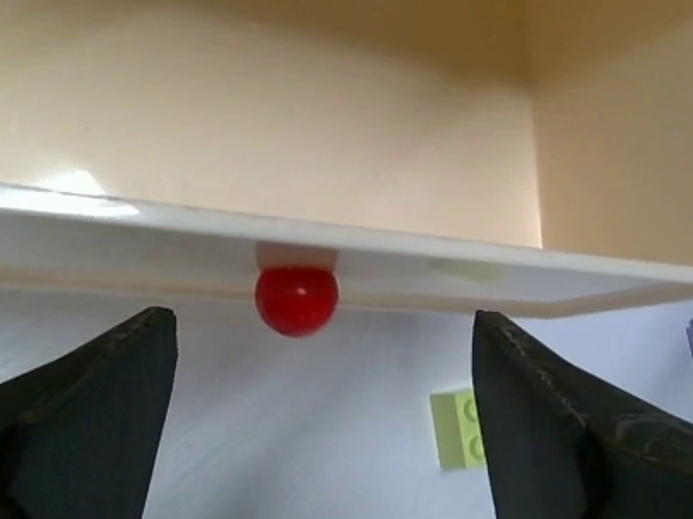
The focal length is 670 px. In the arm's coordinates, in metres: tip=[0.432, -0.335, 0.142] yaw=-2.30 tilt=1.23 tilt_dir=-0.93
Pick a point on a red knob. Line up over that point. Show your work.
Red knob: at (298, 300)
Spot straight below the gripper: (317, 326)
Offset right in the image: about -0.005 m
Offset up in the image: about 0.005 m
Image right, in the arm's axes = (cos(yaw), sin(yaw)) = (cos(-2.30), sin(-2.30)) = (-0.666, -0.746)
Image up, in the arm's axes = (-sin(yaw), cos(yaw)) = (0.746, -0.666)
Move = offset right * image right + offset up * image up = -0.005 * (-0.666, -0.746) + 0.005 * (0.746, -0.666) = (0.007, 0.000) m
Goal = tip + move = (0.432, -0.335) + (0.007, 0.000) = (0.439, -0.335) m
Length of the move = sqrt(0.007^2 + 0.000^2) = 0.007 m
Lined up before the move (within 0.02 m)? 0.007 < 0.02, so yes
